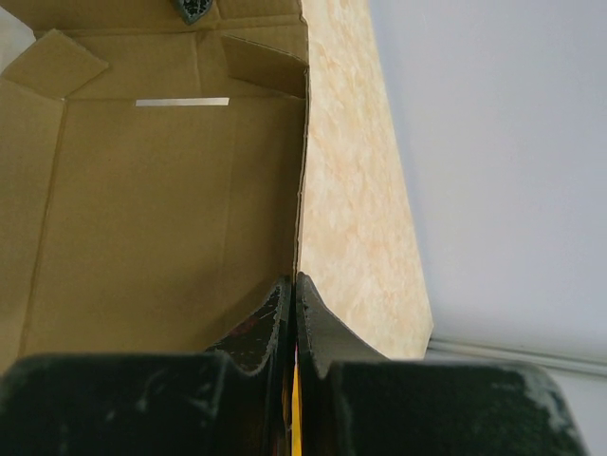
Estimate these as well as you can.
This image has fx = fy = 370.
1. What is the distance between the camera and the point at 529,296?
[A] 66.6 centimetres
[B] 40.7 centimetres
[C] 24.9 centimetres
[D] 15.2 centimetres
[A]
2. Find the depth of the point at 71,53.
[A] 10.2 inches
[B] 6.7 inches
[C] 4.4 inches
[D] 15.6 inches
[B]
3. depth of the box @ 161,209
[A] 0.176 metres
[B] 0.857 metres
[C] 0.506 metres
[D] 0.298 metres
[A]
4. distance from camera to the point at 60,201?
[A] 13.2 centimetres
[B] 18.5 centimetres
[B]
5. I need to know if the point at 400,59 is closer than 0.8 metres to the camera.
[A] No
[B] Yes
[B]
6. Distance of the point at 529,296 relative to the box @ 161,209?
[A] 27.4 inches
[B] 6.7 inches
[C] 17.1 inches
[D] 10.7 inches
[A]
